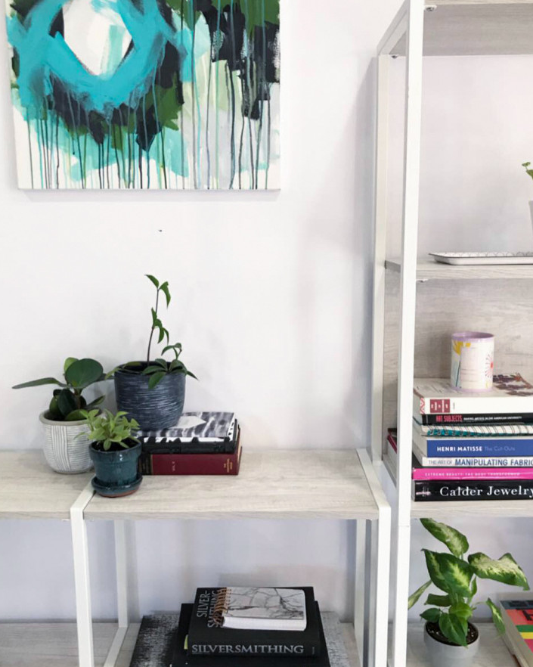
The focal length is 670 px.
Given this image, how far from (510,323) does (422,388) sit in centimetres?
32

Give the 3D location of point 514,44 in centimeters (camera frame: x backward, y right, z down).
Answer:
(-149, 54, -63)

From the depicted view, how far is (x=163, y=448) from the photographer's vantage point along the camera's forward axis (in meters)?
1.47

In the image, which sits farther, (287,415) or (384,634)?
(287,415)

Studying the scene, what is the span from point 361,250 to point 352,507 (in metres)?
0.64

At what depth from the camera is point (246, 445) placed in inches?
68.1

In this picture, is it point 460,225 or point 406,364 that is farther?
point 460,225

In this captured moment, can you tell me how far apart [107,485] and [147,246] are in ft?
1.95

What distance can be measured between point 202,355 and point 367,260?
47 cm

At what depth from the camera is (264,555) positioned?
5.81ft

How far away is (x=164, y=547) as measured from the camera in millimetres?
1772

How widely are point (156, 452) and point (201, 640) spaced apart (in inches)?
16.2

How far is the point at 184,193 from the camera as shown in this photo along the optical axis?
5.31 feet

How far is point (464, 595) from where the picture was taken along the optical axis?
149 cm

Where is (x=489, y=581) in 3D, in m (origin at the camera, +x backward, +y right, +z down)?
(-1.78, 0.59, 0.66)

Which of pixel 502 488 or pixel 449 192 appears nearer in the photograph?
pixel 502 488

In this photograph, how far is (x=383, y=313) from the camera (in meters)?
1.62

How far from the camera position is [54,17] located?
5.05 ft

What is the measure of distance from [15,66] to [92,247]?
0.44 meters

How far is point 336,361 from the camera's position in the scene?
66.5 inches

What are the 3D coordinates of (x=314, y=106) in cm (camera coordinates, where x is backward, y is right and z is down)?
(-160, 11, -54)
